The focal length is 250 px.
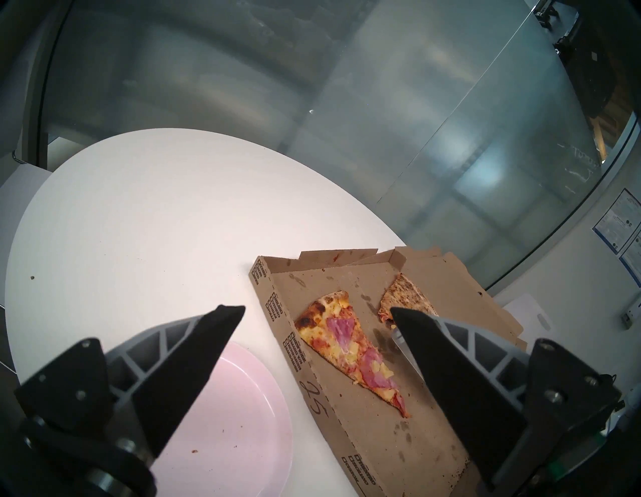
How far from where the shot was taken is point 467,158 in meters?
0.99

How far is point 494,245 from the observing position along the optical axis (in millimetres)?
1407

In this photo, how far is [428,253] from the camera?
848 mm

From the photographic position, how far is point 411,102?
0.81 meters

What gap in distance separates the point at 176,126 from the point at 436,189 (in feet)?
3.52

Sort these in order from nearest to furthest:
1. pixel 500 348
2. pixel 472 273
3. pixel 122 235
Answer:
pixel 500 348
pixel 122 235
pixel 472 273

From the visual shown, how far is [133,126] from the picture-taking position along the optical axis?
71.9 centimetres

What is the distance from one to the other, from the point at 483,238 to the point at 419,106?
91.5cm

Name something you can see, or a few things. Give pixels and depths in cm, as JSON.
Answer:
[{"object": "pale pink plate", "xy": [224, 416], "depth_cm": 21.2}, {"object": "pizza slice", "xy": [350, 351], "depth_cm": 34.5}]

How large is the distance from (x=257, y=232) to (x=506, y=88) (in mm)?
1095

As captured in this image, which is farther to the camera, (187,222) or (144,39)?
(144,39)

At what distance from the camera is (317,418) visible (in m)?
0.25

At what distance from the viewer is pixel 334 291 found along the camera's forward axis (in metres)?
0.44

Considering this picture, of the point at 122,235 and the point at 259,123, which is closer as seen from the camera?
the point at 122,235

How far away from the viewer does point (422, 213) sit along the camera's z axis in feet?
3.81

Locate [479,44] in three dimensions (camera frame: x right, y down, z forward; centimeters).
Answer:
(56.2, -70.7, 67.8)

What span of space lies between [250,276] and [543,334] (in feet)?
6.11

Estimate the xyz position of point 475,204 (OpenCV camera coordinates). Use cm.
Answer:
(79.6, -21.8, 116.7)
